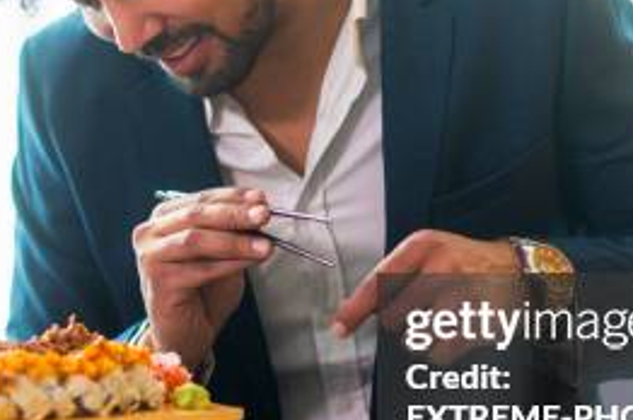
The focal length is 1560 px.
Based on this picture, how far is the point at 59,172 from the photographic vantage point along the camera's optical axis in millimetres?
2097

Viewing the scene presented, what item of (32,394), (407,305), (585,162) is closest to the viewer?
(32,394)

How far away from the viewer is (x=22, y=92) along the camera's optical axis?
2135 millimetres

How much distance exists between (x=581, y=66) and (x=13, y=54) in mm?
1160

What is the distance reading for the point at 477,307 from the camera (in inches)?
70.3

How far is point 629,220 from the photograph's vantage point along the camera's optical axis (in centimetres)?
202

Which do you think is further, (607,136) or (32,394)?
(607,136)

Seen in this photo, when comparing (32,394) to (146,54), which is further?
(146,54)

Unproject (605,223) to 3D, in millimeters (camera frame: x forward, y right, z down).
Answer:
(2059, 376, 17)

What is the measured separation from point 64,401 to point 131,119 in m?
0.65

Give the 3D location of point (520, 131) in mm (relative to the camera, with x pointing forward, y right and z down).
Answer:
(2039, 264, -102)

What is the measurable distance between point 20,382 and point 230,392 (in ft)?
1.62

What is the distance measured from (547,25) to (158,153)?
54 centimetres

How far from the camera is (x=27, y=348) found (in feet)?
5.15

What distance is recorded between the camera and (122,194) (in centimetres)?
206

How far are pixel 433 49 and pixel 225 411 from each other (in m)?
0.66

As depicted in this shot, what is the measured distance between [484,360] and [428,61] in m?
0.40

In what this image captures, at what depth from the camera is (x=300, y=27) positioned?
2099mm

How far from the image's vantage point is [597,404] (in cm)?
211

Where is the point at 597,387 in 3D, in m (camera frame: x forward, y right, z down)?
(2.16, 0.38, 0.24)

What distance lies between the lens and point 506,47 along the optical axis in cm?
206

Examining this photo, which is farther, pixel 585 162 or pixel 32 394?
pixel 585 162

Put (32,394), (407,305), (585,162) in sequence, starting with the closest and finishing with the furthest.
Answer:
(32,394)
(407,305)
(585,162)
